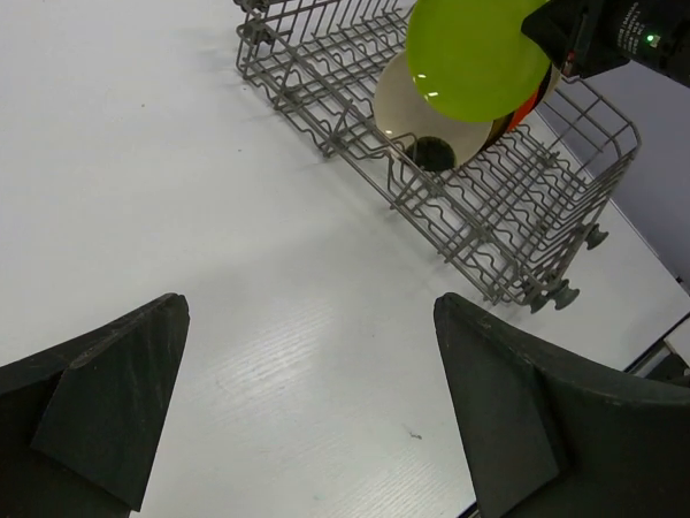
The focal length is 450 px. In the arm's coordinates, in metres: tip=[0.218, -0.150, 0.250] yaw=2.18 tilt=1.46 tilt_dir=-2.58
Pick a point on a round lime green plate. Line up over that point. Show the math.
Round lime green plate: at (475, 66)
Where the gripper would land: (215, 431)
Error right in the image ≈ 0.198 m
Error up in the image ≈ 0.330 m
Image right, in the arm's axes = (cos(yaw), sin(yaw)) = (cos(2.18), sin(2.18)) = (-0.572, 0.820)
Image up, in the arm's axes = (-sin(yaw), cos(yaw)) = (-0.820, -0.572)
Move = error right · image right + error up · image up = 0.198 · (-0.572, 0.820) + 0.330 · (-0.820, -0.572) = (-0.384, -0.026) m
New position = tip + move = (0.218, -0.150) + (-0.384, -0.026) = (-0.166, -0.176) m
Length of the move = √((-0.384)² + (-0.026)²) = 0.385 m
Lined up before the move (within 0.02 m)? 0.385 ≥ 0.02, so no
